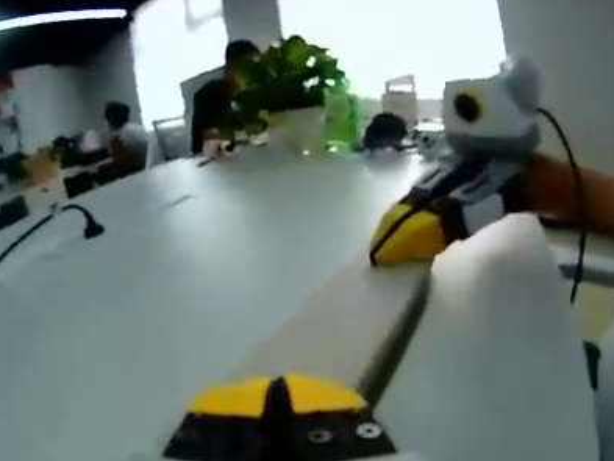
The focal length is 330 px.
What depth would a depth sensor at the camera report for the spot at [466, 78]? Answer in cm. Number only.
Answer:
21.0
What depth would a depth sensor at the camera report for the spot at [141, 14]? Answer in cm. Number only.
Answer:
316.3
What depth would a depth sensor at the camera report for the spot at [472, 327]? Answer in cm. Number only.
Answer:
17.9
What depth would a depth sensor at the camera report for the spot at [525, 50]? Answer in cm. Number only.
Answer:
165.8
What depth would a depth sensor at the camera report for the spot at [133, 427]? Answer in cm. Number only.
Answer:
13.0
